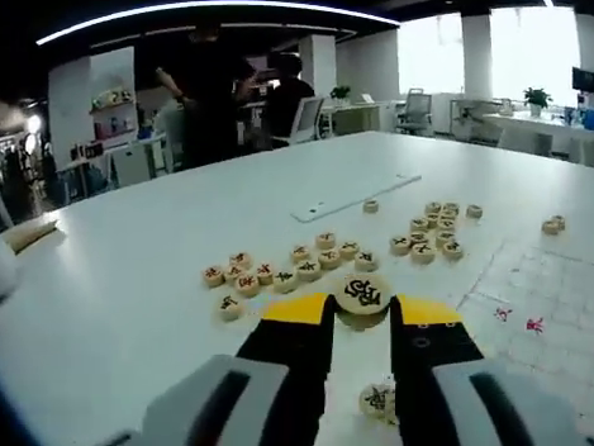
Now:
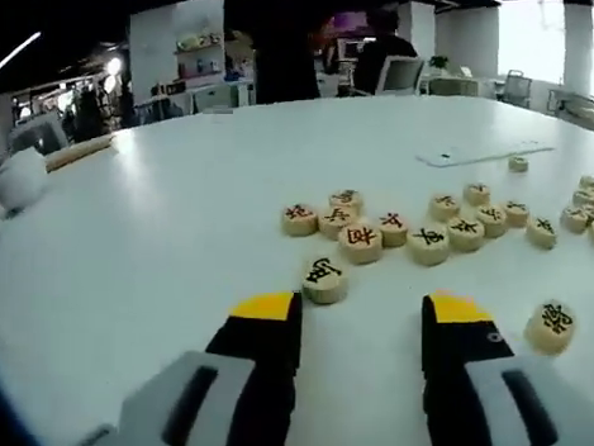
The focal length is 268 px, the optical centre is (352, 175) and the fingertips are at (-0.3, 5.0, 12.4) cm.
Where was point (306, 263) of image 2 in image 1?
[219, 302]
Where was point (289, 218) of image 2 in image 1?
[207, 277]
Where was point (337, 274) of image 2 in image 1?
[235, 304]
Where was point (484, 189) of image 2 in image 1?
[330, 236]
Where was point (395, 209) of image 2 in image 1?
[268, 261]
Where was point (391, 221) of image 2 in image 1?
[263, 270]
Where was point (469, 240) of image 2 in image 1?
[308, 275]
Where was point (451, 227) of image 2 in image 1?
[299, 268]
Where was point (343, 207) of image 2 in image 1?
[237, 265]
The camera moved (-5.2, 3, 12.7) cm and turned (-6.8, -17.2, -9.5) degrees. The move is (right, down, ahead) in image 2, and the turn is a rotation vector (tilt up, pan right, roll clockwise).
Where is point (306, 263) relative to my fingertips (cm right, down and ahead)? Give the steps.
Same point in image 1: (219, 302)
Lens distortion: too large to triangulate
Depth by eye ~ 13.8 cm
Right of the camera ~ -2.5 cm
Down from the camera ~ 4.7 cm
Offset = (right, down, depth) - fingertips = (-2.5, 4.7, 13.8) - (-0.3, 5.0, 12.4) = (-2.2, -0.3, 1.4) cm
Is that point where the fingertips would close? maybe
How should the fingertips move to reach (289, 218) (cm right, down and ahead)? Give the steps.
Same point in image 1: (207, 277)
Lens distortion: too large to triangulate
Depth by eye ~ 18.0 cm
Right of the camera ~ -4.4 cm
Down from the camera ~ 3.0 cm
Offset = (right, down, depth) - fingertips = (-4.4, 3.0, 18.0) - (-0.3, 5.0, 12.4) = (-4.1, -2.0, 5.6) cm
Is that point where the fingertips would close? no
